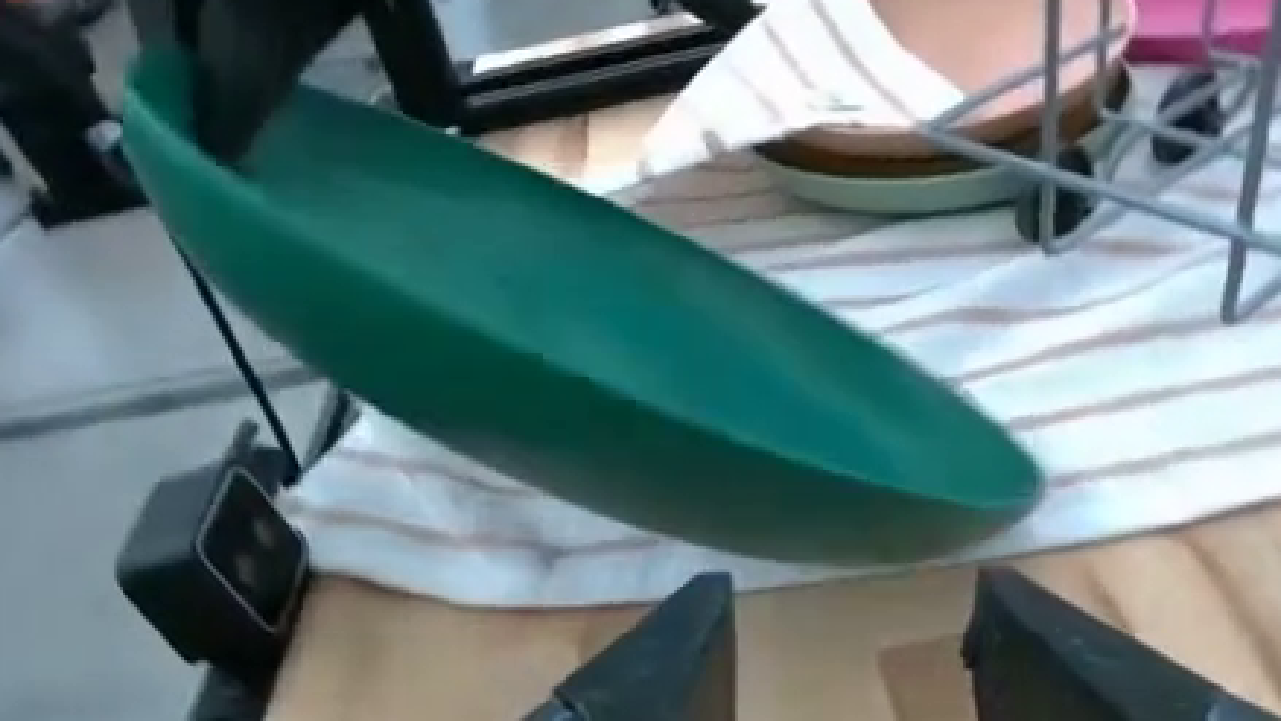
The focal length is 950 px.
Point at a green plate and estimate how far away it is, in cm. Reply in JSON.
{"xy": [480, 342], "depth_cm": 16.0}
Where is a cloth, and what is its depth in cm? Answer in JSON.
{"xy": [1180, 415], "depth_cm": 31.8}
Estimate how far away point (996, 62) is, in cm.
47.0
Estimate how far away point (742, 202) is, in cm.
48.8
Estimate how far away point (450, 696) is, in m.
0.284
